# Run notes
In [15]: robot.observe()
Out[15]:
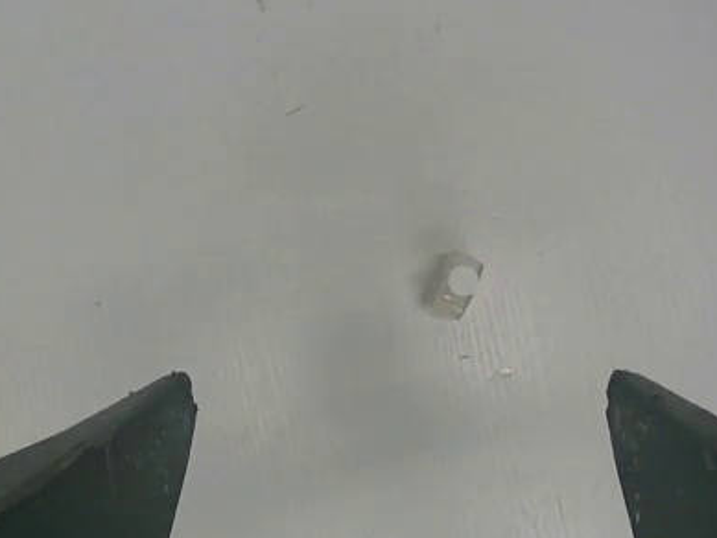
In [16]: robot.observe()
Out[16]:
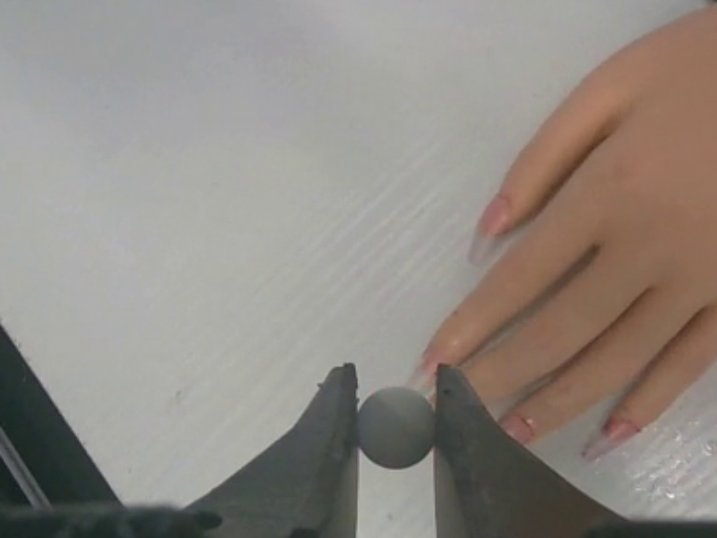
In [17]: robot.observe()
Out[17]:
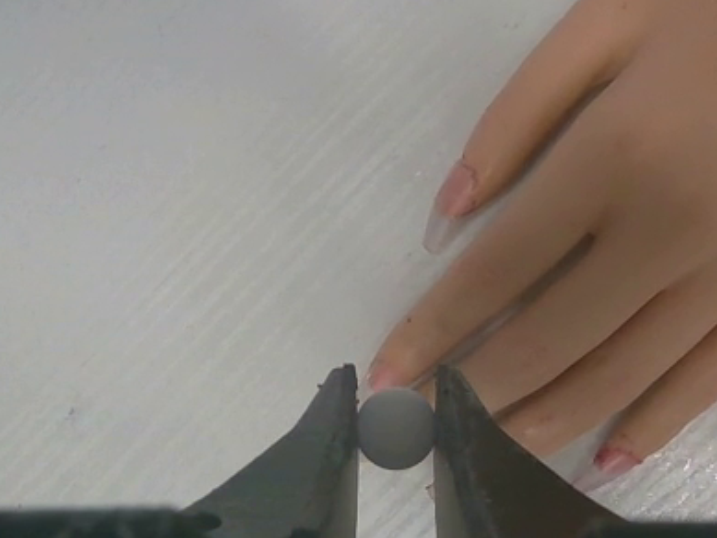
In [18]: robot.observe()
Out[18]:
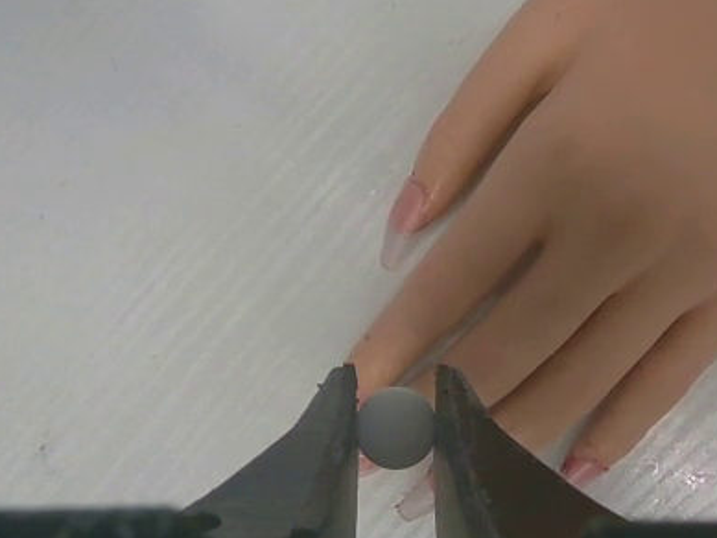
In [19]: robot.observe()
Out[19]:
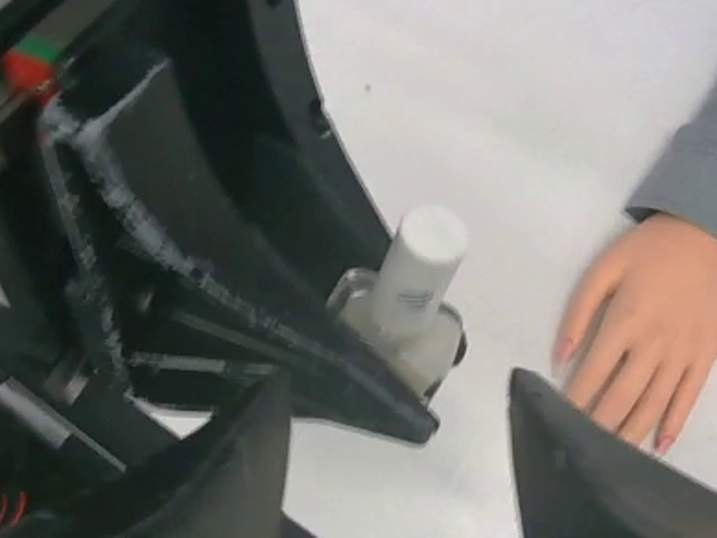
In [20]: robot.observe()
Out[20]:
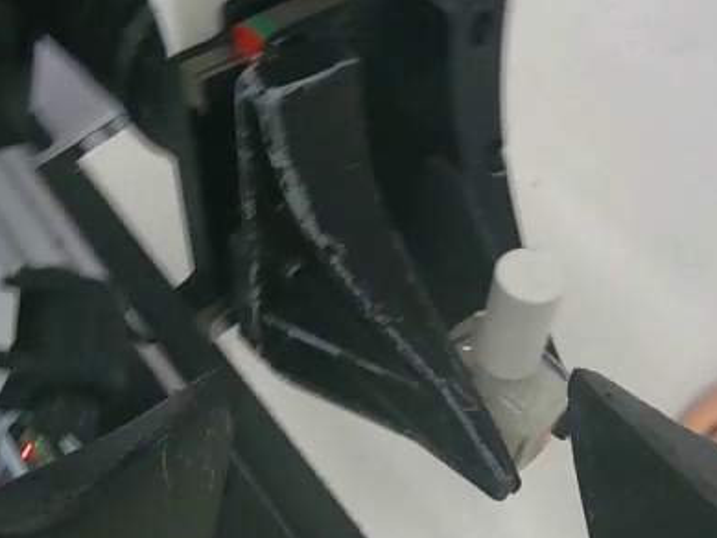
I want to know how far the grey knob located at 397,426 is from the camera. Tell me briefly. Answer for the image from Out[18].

131 millimeters, roughly.

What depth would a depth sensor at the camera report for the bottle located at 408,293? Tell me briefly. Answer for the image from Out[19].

Its depth is about 155 millimeters.

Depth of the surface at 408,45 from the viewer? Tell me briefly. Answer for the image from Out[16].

Somewhere near 263 millimeters.

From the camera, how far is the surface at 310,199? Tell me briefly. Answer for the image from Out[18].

The camera is 200 millimeters from the surface at 310,199.

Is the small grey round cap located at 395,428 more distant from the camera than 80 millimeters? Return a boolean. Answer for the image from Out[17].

True

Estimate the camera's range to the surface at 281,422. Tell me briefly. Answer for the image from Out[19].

It's about 132 millimeters away.

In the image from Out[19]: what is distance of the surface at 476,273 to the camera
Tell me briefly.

About 460 millimeters.

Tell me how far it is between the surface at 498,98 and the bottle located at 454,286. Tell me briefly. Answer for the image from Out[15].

~117 millimeters

